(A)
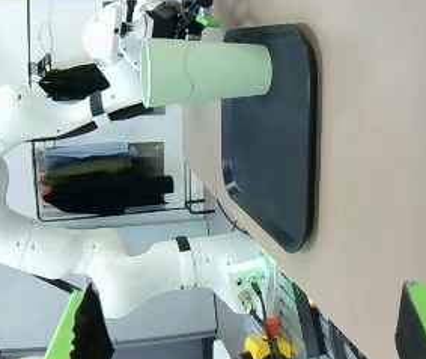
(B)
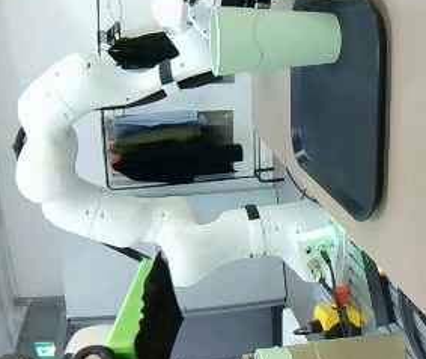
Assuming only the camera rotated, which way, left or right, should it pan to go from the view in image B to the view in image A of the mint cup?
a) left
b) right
b)

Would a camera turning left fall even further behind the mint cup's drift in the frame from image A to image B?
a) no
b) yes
b)

